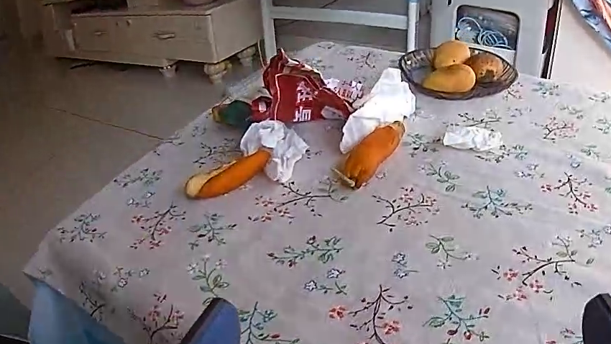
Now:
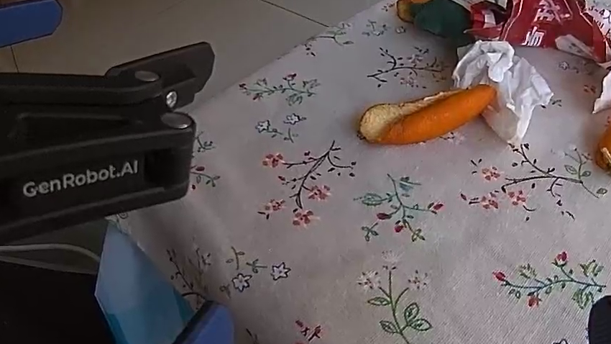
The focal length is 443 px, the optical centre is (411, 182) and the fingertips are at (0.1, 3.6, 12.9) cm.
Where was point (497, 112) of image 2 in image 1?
[268, 164]
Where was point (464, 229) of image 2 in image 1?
[249, 234]
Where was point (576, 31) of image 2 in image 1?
[326, 102]
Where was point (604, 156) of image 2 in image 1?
[340, 176]
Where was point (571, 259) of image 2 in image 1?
[318, 238]
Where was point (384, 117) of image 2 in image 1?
[200, 181]
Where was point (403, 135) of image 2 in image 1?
[212, 190]
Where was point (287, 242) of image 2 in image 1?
[147, 258]
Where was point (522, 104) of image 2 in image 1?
[285, 157]
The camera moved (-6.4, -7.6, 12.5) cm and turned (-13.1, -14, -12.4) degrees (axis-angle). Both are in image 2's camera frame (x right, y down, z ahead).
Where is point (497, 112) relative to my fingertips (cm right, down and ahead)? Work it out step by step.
In image 1: (268, 164)
Lens distortion: too large to triangulate
Depth by eye: about 24.1 cm
Right of the camera: about 4.8 cm
Down from the camera: about -3.9 cm
Offset = (right, down, depth) - fingertips = (4.8, -3.9, 24.1) - (0.1, 3.6, 12.9) = (4.7, -7.5, 11.2) cm
Between the fingers? no
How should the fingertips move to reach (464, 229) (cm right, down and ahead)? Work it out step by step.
In image 1: (249, 234)
Lens distortion: small
With the camera's turn undone = (249, 234) rotated by (13.1, 14, 12.4) degrees = (367, 110)
Disparity in y = 110 - 229 = -119 px
Pixels from centre = 110 - 182 = -72 px
Depth = (focal length * move down - pixels from centre * move ahead) / disparity = (443 * (-7.6) - (-72) * 12.5) / (-119) = (-3366.8 - (-900)) / (-119) = -2466.8 / (-119) = 20.7 cm
Right of the camera = (x - centre x) * depth / focal length = (464 - 411) * 20.7 / 443 = 2.5 cm
Down from the camera = (y - centre y) * depth / focal length = (229 - 182) * 20.7 / 443 = 2.2 cm
Offset = (right, down, depth) - fingertips = (2.5, 2.2, 20.7) - (0.1, 3.6, 12.9) = (2.4, -1.4, 7.8) cm
Between the fingers? no
